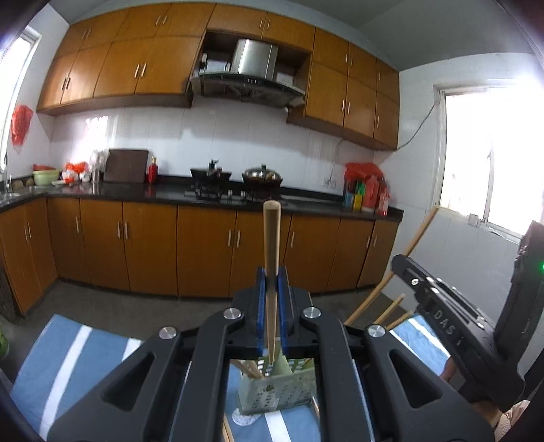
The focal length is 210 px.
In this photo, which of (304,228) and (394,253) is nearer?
(304,228)

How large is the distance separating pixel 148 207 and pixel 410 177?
2179 millimetres

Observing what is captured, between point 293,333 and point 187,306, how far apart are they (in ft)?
4.877

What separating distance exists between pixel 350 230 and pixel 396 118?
1347mm

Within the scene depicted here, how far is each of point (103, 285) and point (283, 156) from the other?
1.882 metres

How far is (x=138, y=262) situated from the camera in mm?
1179

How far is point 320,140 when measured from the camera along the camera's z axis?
192.3cm

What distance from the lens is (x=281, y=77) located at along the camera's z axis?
1657mm

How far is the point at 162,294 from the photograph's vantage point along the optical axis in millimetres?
1294

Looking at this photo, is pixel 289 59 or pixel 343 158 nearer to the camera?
pixel 289 59

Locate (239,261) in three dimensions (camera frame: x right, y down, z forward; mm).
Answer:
(-216, 268, 1392)

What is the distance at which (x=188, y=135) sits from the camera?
5.148 ft

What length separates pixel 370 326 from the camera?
0.066 metres

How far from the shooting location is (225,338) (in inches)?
2.51

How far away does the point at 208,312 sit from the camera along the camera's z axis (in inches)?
50.99

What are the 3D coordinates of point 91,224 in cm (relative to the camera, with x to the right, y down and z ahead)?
(-120.2, 1.9, 100.9)
